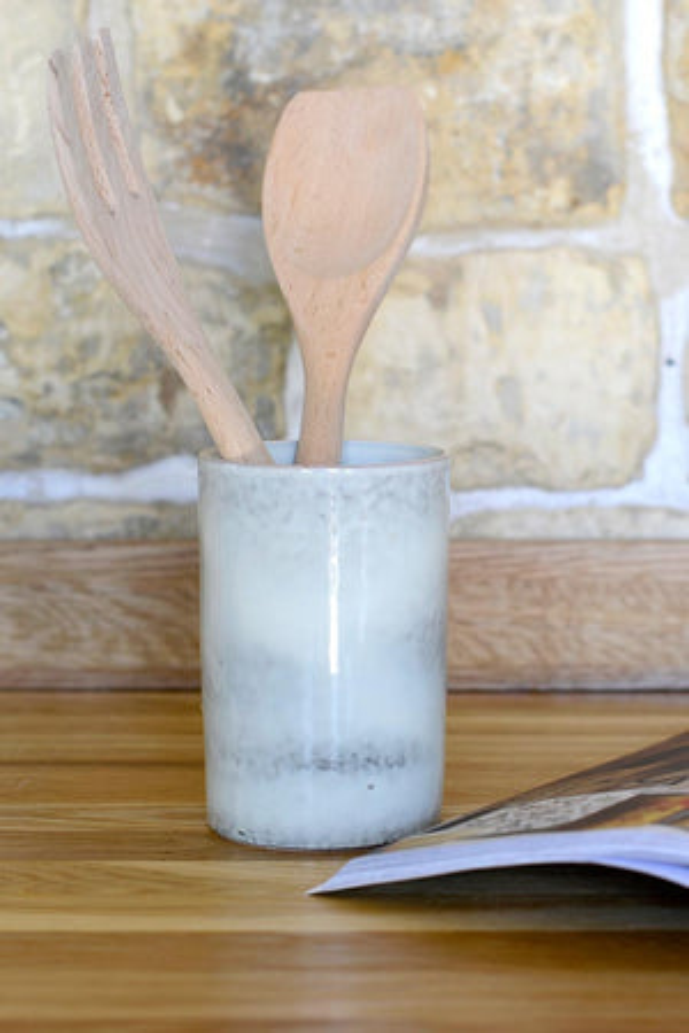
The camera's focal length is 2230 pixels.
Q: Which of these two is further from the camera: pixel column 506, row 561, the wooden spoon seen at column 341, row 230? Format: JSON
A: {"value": "pixel column 506, row 561"}
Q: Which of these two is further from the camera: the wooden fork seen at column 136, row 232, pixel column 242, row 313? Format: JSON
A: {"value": "pixel column 242, row 313"}
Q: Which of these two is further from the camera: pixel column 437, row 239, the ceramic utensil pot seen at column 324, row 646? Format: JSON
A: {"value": "pixel column 437, row 239"}
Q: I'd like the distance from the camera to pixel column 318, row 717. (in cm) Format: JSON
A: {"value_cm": 84.5}
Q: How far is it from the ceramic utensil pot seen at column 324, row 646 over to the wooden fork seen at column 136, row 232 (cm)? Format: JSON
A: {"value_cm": 17.5}
